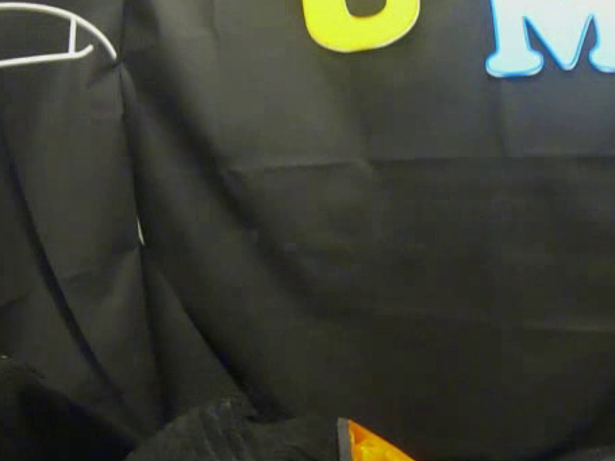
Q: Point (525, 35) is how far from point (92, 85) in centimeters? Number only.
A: 98.9
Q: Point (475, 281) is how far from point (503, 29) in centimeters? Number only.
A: 58.5
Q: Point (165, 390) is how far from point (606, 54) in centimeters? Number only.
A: 135.1
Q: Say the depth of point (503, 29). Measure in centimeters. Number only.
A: 70.6
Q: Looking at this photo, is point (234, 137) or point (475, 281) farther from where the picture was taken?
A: point (234, 137)
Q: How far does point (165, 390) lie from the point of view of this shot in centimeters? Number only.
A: 104.5
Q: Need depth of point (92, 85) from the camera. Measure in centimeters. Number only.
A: 93.9
